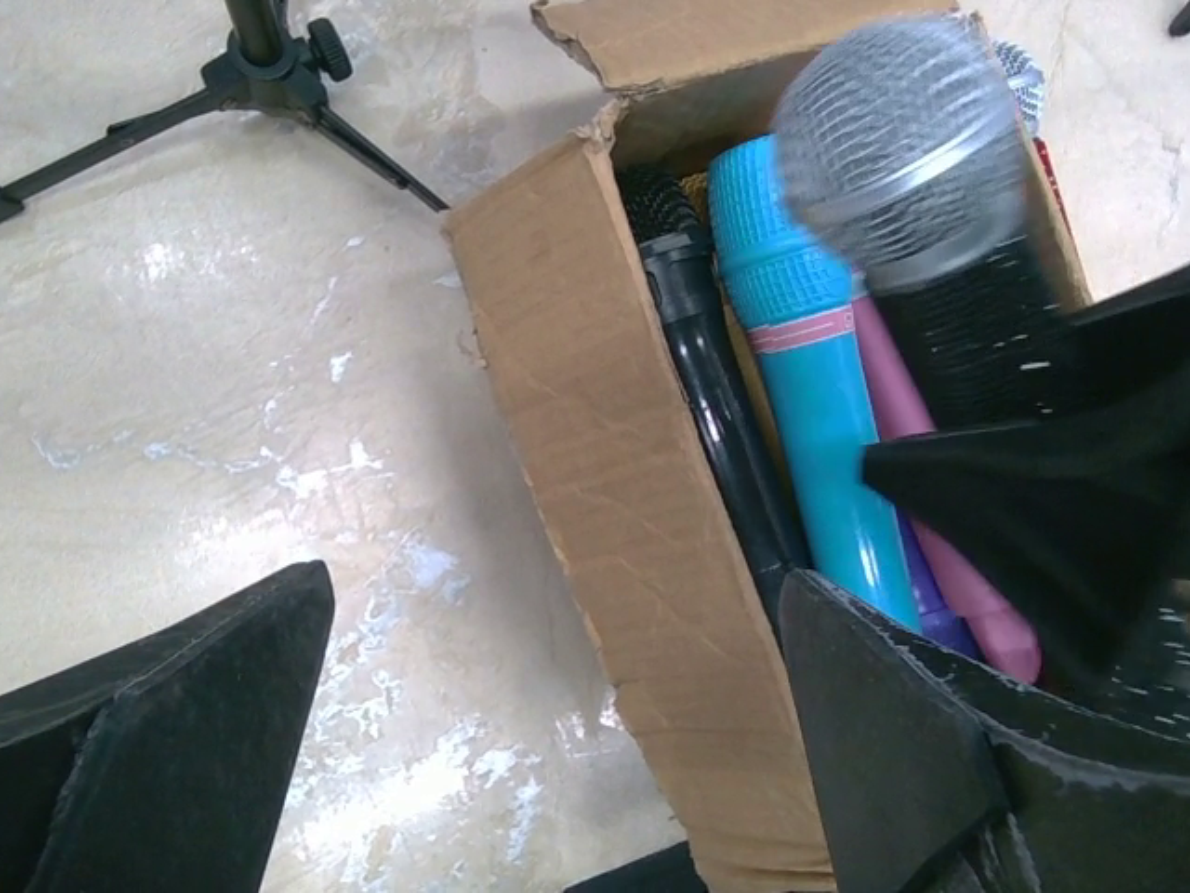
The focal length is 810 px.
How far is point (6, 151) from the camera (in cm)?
30.0
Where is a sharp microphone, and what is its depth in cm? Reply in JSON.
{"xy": [904, 166], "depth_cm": 15.6}
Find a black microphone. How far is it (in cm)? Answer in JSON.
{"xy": [674, 237], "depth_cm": 27.6}
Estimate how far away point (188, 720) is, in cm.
9.4
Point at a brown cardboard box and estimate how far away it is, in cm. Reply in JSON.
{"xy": [696, 60], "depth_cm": 22.8}
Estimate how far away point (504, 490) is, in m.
0.34
